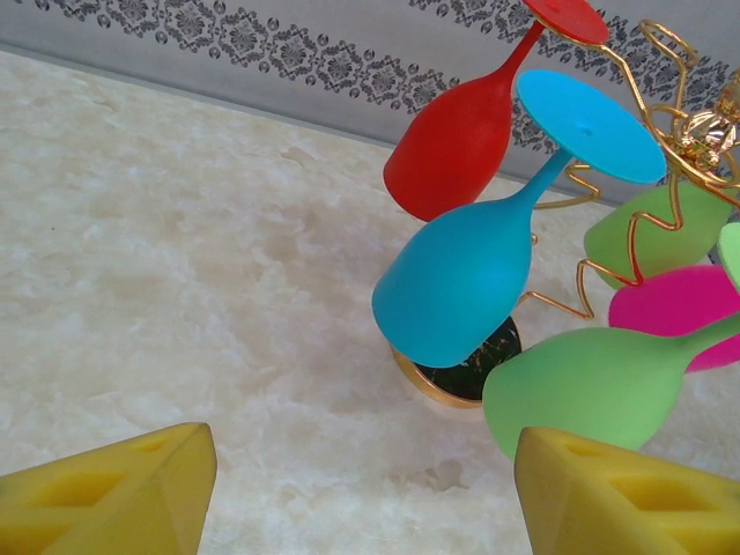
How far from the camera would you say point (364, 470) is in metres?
0.40

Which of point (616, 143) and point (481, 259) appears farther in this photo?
point (481, 259)

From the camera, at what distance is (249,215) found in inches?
19.41

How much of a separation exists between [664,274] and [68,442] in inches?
18.63

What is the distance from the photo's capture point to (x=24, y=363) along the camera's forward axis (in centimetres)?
34.6

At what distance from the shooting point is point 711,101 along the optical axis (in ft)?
2.10

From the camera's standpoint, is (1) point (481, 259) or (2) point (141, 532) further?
(1) point (481, 259)

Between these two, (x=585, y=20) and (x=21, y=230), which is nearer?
(x=585, y=20)

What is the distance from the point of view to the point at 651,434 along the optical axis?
9.60 inches

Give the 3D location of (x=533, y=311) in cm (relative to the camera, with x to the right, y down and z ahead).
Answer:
(21.5, 3.8, 56.9)

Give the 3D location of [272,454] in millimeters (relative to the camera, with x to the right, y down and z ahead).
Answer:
(-75, 144, 376)

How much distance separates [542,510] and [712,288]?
31.3 centimetres

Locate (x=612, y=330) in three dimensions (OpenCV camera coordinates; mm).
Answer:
(137, 27, 248)

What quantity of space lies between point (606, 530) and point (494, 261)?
0.19 meters

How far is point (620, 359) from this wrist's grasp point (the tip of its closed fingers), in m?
0.19

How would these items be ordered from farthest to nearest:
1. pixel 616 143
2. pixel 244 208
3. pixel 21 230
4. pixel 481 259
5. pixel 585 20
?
pixel 244 208, pixel 21 230, pixel 585 20, pixel 481 259, pixel 616 143

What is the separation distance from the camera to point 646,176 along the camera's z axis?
18.2 centimetres

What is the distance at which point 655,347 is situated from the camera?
227 millimetres

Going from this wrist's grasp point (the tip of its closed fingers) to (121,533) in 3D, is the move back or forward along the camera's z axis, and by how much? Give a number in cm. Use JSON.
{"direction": "back", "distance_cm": 3.3}

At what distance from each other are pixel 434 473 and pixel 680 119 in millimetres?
333

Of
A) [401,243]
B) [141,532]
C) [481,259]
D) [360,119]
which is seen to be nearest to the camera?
[141,532]

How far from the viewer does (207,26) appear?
0.52 meters

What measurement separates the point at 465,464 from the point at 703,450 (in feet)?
1.12

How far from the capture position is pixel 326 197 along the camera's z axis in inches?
21.48

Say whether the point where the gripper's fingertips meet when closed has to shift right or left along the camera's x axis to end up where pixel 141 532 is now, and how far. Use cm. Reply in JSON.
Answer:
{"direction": "left", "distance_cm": 3.3}

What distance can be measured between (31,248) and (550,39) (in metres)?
0.61

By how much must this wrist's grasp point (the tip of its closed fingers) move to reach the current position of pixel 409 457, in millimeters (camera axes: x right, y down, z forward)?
(43, 127, 322)
